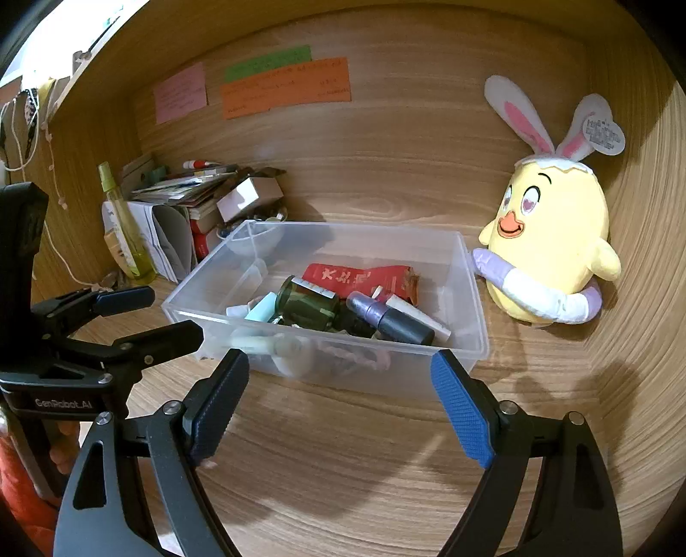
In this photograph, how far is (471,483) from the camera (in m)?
0.132

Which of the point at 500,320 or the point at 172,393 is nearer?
the point at 172,393

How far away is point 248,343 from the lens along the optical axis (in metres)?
0.196

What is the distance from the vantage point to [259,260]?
34.2 centimetres

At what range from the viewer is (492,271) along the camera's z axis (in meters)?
0.208

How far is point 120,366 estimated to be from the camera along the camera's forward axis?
0.083 m

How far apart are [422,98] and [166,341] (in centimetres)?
34.6

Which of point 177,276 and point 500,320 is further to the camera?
point 177,276

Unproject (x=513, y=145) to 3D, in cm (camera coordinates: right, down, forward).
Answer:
(21.9, -17.4, 24.2)

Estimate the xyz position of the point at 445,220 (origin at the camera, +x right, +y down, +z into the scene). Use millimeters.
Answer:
(149, -90, 340)

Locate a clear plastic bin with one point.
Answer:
(480, 343)

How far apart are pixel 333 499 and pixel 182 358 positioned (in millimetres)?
209

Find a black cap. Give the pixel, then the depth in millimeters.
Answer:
(390, 317), 221 millimeters

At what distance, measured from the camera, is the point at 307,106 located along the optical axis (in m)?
0.297

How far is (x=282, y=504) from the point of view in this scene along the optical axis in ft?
0.444

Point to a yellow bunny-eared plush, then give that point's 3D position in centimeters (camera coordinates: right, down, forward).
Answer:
[553, 240], at (18.3, -3.8, 16.7)

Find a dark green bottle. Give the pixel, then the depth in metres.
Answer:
(307,302), 0.240 metres

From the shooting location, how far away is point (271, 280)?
13.39 inches

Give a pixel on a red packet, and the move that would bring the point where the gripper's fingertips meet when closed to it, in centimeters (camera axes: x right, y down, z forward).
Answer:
[360,277], offset (2.4, -4.5, 17.0)

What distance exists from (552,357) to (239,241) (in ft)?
1.240

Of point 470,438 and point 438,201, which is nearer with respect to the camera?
point 470,438
